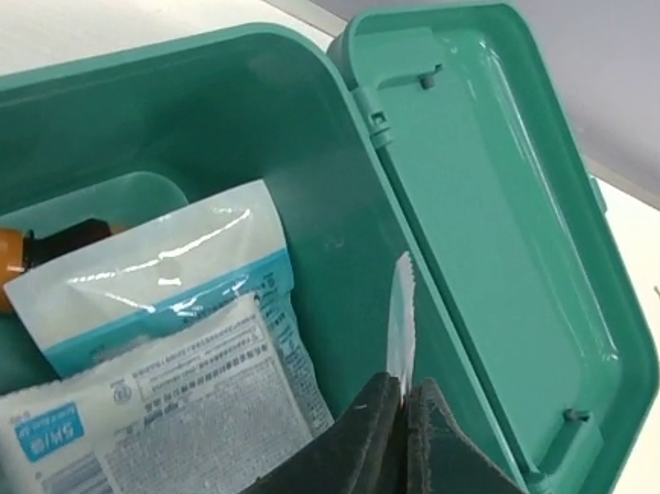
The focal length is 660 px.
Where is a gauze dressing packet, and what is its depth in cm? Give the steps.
Location: (172, 424)
Edges: (13, 489), (285, 375)
Apparent size = √((285 − 13)² + (489 − 375)²) = 295 px
Actual size ≈ 8.6 cm
Depth = focal length × actual size / apparent size = 660 × 8.6 / 295 = 19.2 cm
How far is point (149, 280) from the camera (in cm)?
22.1
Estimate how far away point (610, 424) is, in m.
0.333
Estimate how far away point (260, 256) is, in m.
0.245
